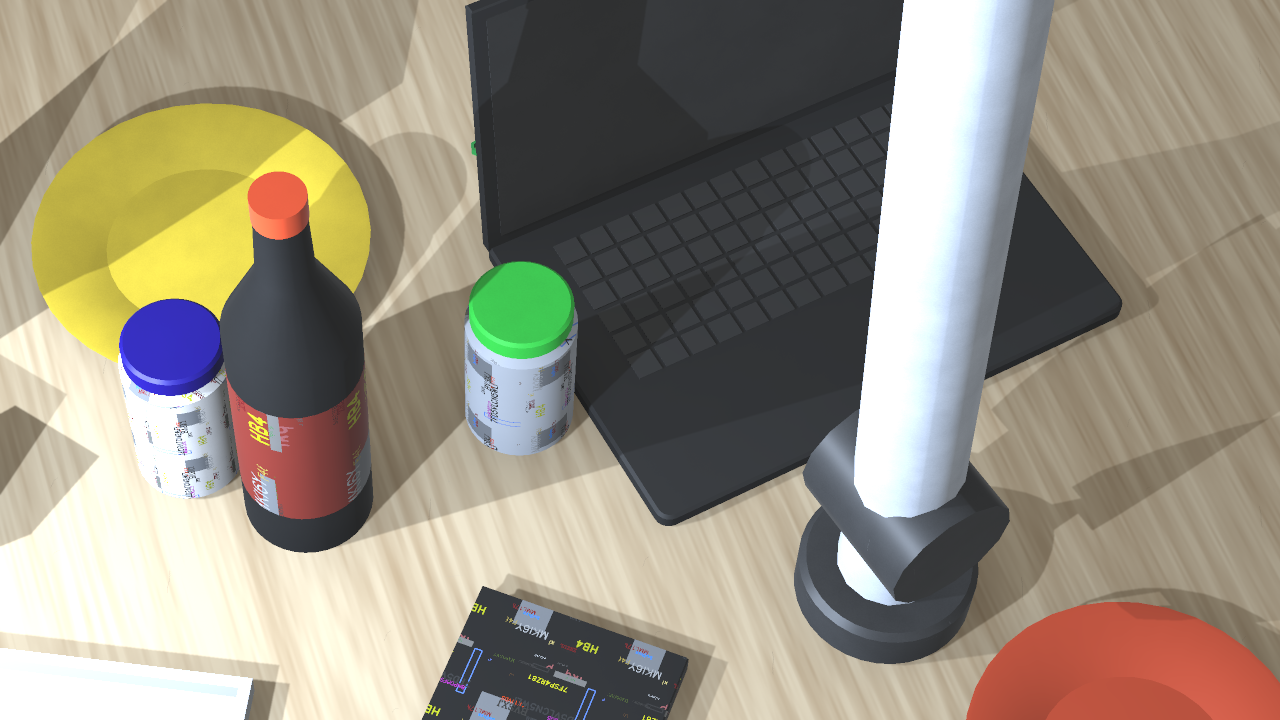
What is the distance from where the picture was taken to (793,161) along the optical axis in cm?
174.4

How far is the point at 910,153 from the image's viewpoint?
1.181 metres

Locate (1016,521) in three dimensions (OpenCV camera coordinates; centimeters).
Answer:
(22.6, 9.7, 162.0)

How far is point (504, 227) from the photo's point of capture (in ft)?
5.532

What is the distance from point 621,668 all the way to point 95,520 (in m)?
0.324

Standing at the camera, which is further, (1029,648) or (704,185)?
(704,185)

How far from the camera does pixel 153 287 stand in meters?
1.676

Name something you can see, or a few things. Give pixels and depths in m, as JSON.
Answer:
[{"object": "bottle", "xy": [296, 381], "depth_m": 1.429}, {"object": "jar", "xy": [520, 358], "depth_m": 1.536}]

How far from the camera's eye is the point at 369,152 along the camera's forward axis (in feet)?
5.729

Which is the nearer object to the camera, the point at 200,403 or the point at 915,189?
the point at 915,189

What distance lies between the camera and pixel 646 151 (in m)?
1.705

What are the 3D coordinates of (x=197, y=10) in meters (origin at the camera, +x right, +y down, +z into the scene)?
(-0.295, -0.233, 1.803)

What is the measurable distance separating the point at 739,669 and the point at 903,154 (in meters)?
0.460

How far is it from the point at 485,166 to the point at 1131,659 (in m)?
0.482

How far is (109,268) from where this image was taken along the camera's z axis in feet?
5.518

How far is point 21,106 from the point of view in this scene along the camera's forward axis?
1.752 meters

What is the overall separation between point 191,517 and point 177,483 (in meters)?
0.026

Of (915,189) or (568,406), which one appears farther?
(568,406)
